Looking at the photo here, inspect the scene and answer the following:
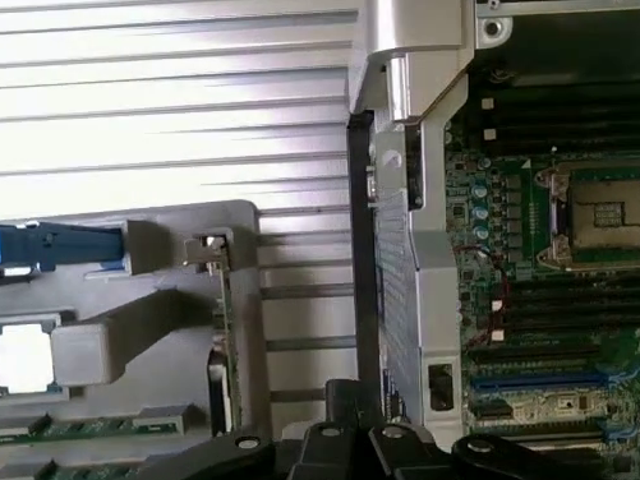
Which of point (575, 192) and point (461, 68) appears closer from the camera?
point (461, 68)

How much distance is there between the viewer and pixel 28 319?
35.6 cm

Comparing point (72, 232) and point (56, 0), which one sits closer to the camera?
point (72, 232)

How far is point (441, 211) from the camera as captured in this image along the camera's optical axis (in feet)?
0.716

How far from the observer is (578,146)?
352 mm

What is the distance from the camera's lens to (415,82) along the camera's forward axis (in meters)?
0.205

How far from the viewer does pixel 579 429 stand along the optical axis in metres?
0.356

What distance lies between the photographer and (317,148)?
374 millimetres

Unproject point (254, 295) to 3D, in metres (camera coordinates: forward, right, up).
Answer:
(0.372, -0.048, -0.041)

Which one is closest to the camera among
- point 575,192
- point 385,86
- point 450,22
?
point 450,22

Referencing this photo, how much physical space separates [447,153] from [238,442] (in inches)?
11.39

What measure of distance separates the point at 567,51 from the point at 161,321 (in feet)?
0.985

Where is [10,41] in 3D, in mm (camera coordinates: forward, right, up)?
(371, -229, 147)

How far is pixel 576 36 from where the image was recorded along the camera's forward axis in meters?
0.265

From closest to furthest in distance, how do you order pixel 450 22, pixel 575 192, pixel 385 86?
pixel 450 22 < pixel 385 86 < pixel 575 192

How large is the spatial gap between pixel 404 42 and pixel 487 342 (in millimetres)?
231

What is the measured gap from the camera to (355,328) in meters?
0.360

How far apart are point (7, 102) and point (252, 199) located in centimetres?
19.8

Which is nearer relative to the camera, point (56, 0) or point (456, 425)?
point (456, 425)

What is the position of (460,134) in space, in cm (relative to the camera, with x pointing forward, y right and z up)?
(35.1, 9.7, 7.3)

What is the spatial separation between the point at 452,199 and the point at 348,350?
134mm

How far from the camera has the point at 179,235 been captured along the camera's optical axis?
0.368 m

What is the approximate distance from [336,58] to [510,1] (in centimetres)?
18.5
